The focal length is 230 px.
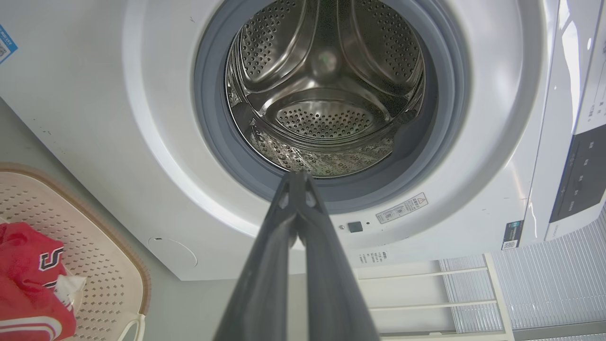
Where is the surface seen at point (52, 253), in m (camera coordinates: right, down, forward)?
(-0.354, 0.127, 0.313)

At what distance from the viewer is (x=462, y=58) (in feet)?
0.81

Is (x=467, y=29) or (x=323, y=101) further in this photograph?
(x=323, y=101)

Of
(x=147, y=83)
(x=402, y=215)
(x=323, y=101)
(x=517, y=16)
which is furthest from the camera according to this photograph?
(x=323, y=101)

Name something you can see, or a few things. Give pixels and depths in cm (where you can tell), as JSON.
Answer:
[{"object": "clothes", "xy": [28, 280]}, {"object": "drum", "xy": [327, 85], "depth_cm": 65.5}]

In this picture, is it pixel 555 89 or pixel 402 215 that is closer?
pixel 555 89

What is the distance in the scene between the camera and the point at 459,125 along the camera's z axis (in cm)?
28.6

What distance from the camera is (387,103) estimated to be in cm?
65.9

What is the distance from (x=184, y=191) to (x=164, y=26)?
0.24m

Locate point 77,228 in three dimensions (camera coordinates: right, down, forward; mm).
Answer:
(-326, 94, 326)

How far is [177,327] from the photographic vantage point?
55.4 cm

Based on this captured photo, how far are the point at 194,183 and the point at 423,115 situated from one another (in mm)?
366

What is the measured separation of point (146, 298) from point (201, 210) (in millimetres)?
159

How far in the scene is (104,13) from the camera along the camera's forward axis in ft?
0.81

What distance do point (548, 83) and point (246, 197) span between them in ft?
1.37

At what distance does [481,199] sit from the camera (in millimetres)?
320

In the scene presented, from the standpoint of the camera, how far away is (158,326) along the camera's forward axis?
51.2 centimetres

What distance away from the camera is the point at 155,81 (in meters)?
0.30
